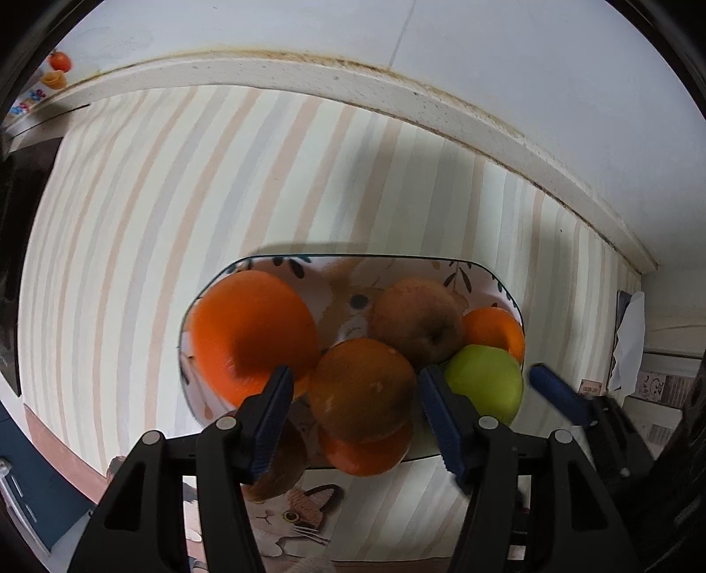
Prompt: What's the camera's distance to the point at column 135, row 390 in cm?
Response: It's roughly 17.6 centimetres from the lens.

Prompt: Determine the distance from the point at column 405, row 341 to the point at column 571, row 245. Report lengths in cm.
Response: About 27.1 centimetres apart.

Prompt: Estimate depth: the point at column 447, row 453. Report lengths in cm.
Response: That's 7.3 centimetres.

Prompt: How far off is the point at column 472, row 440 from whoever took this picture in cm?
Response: Approximately 6.8 centimetres.

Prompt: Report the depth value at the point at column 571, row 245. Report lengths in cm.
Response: Depth: 24.7 centimetres.

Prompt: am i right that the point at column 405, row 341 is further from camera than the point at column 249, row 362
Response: Yes

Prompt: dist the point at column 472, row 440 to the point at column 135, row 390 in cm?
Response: ~26.4 centimetres

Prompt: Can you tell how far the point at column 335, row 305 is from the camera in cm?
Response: I'd say 19.7 centimetres.

